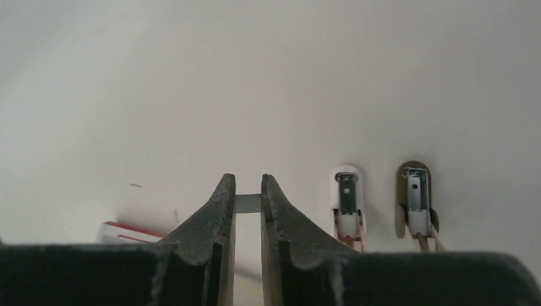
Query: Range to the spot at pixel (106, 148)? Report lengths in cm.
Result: 33.5 cm
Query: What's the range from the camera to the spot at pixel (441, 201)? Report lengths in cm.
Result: 28.6 cm
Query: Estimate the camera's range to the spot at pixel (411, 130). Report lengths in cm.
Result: 30.1 cm
